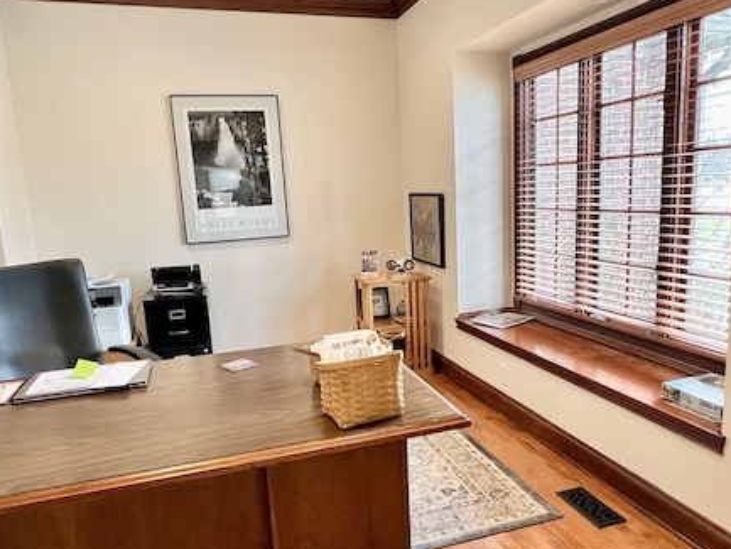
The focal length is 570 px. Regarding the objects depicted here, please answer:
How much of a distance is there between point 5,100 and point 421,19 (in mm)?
2691

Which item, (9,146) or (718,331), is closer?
(718,331)

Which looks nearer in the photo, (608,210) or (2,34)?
(608,210)

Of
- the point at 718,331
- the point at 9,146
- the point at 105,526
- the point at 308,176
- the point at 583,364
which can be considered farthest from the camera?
the point at 308,176

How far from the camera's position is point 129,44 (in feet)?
12.9

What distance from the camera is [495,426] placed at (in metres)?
3.24

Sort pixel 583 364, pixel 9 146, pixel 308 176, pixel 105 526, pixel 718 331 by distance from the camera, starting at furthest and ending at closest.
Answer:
pixel 308 176 > pixel 9 146 > pixel 583 364 > pixel 718 331 > pixel 105 526

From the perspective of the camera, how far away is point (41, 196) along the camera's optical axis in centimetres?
390

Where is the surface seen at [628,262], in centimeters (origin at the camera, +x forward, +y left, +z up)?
(278, -130, 6)

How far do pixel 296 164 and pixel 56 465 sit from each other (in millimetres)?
3291

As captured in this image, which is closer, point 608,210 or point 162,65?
point 608,210

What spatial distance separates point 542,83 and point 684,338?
1714 mm

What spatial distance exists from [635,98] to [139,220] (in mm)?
3214

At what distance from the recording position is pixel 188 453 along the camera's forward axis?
1341 millimetres

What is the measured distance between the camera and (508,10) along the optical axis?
2908mm

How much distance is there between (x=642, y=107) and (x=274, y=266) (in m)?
2.73

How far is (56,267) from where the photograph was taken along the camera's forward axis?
7.99 ft

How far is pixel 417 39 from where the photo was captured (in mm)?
4055

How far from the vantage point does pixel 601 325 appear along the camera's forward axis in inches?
119

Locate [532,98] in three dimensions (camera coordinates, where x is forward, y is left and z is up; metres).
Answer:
(3.50, -1.03, 1.07)

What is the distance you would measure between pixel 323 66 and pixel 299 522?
351 cm

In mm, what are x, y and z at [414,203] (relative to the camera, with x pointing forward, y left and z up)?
(4351, -377, 534)

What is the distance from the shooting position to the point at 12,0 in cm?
369
